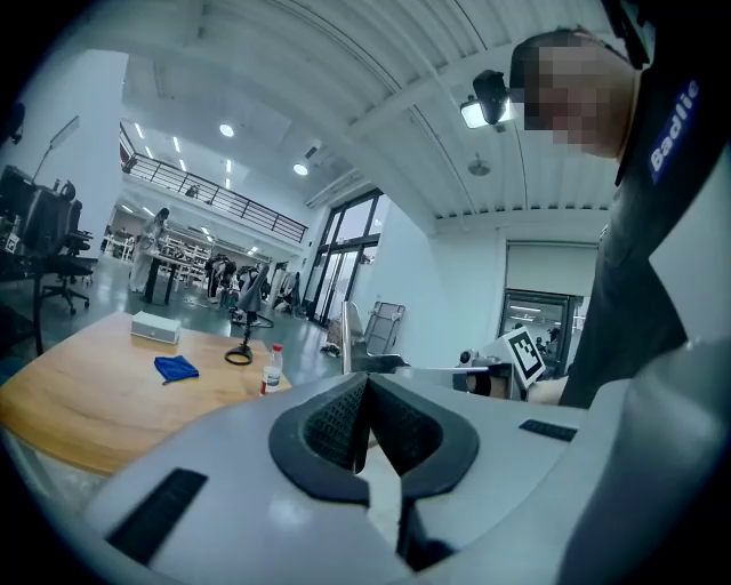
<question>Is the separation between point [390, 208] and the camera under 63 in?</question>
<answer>No</answer>
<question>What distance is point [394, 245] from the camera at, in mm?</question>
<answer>Point [394, 245] sits about 3261 mm away.</answer>
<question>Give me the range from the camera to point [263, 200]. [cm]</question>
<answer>It's about 493.0 cm away.</answer>
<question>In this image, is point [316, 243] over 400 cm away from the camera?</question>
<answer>Yes</answer>
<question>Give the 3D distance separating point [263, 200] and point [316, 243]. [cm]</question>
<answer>They're about 240.8 cm apart.</answer>
